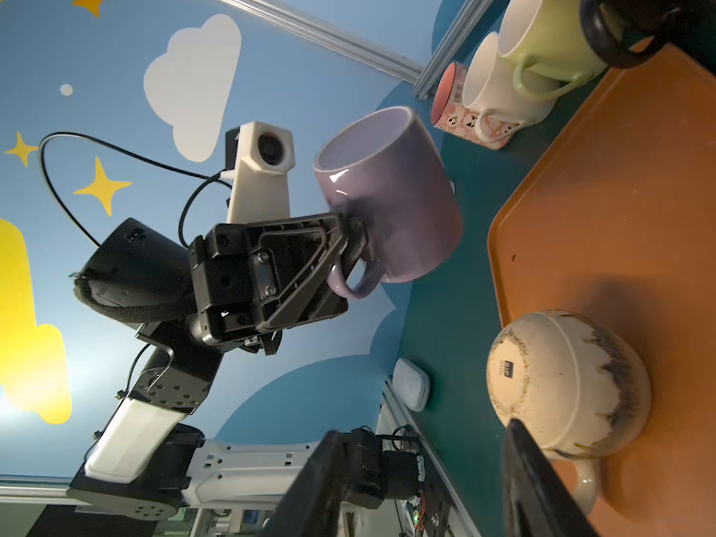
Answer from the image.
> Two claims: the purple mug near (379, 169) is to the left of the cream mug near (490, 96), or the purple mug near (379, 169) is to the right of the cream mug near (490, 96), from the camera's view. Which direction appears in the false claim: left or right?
Right.
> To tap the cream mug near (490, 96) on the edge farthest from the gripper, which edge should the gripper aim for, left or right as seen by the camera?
Right.
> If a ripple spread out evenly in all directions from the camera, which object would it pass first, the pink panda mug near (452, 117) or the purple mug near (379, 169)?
The purple mug.
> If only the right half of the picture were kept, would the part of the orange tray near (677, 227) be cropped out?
No.
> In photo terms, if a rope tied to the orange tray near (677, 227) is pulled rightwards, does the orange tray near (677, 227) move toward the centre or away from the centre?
Away from the centre.
